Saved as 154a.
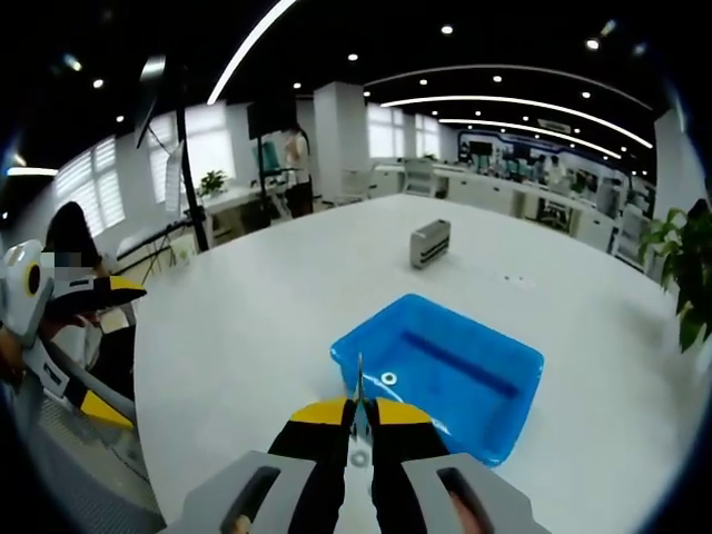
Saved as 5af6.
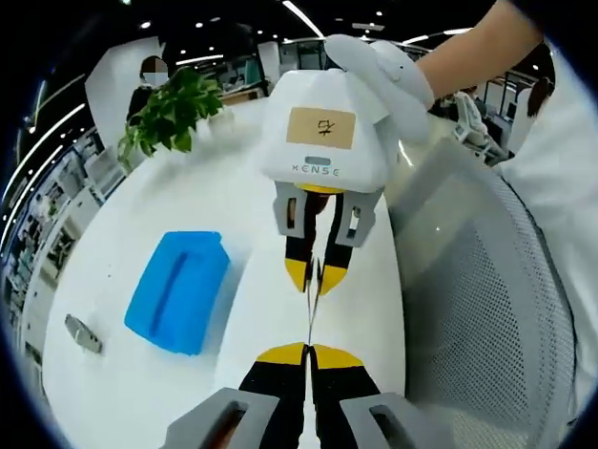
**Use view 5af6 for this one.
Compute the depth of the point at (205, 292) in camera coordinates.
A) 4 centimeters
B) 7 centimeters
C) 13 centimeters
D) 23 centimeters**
D)

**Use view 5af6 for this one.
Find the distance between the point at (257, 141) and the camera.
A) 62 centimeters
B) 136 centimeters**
A)

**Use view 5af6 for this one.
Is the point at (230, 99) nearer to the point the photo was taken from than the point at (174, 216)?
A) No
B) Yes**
A)

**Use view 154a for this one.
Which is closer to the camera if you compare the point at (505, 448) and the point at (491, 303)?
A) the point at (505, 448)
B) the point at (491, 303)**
A)

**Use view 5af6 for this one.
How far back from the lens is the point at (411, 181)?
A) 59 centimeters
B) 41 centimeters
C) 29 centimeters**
C)

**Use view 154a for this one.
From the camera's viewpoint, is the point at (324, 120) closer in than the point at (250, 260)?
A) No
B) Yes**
A)

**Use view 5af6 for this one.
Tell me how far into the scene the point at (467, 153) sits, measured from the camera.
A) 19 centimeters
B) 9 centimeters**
A)

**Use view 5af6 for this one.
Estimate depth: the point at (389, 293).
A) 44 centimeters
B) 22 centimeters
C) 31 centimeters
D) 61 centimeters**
B)

